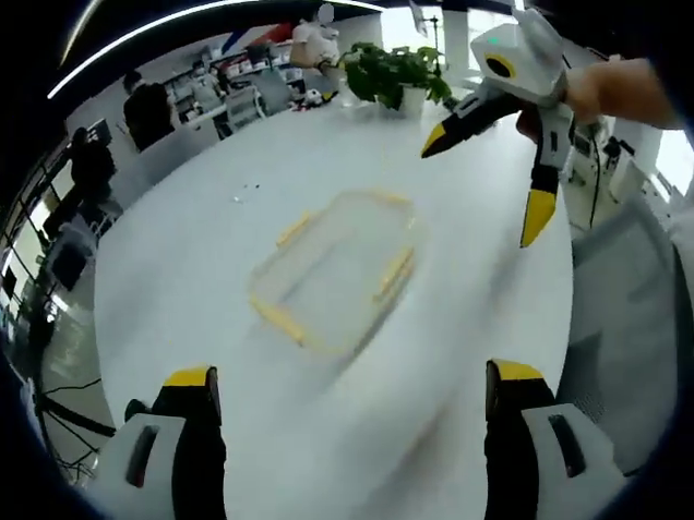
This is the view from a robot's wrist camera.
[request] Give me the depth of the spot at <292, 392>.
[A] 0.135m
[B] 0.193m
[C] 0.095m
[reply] B
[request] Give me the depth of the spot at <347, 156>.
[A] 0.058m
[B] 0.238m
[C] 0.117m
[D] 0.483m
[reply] D
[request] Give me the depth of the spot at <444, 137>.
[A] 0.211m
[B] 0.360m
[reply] A
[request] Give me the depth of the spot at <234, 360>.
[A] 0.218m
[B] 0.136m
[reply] A
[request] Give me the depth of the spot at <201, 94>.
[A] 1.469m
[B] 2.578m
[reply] B
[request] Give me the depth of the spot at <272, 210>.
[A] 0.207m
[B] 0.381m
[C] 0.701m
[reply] B
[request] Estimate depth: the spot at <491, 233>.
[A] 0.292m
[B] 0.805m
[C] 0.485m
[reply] A
